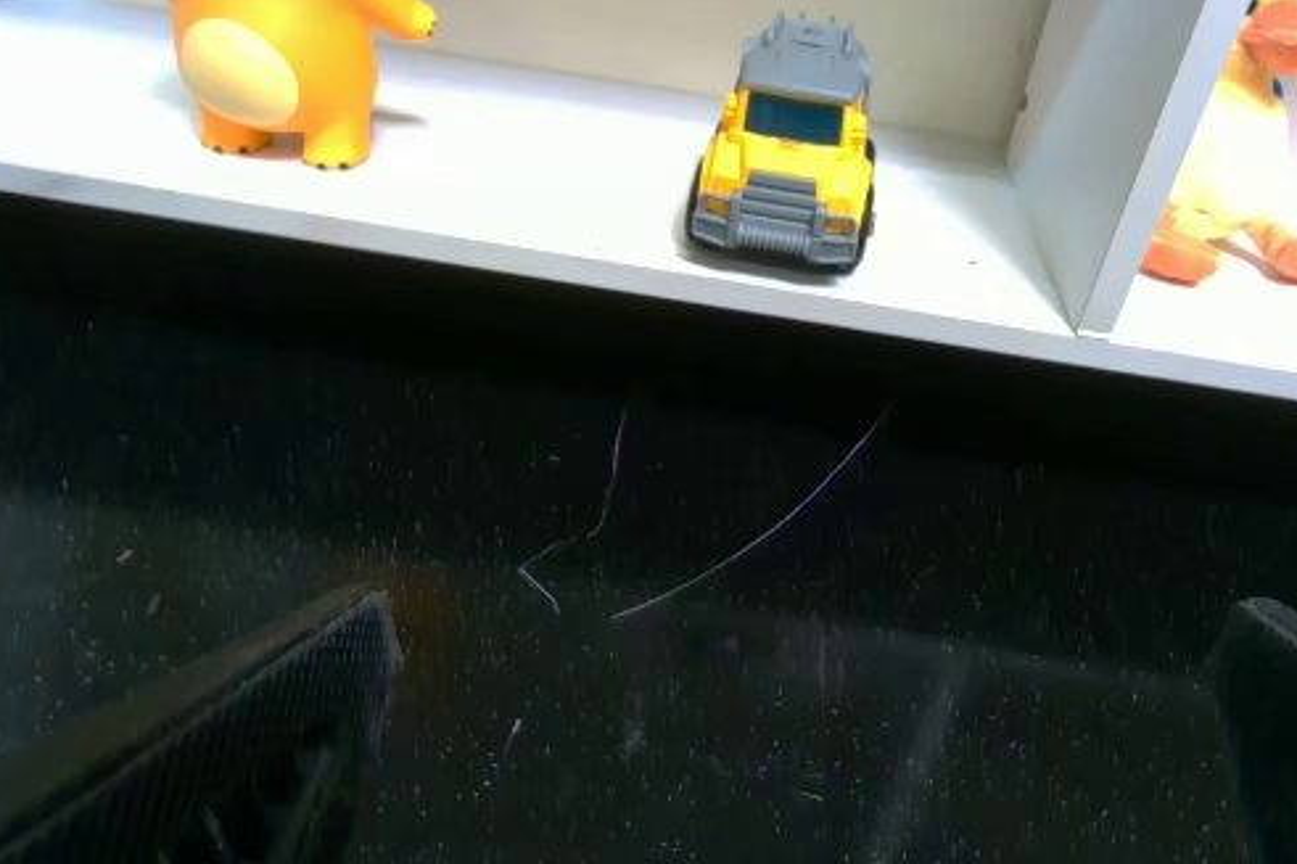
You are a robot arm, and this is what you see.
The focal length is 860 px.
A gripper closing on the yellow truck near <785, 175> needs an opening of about 5.1 centimeters.
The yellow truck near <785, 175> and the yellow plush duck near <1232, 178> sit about 18.9 centimeters from each other.
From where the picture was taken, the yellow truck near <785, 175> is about 26.8 centimeters away.
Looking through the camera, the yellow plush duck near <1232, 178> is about 33.3 centimeters away.
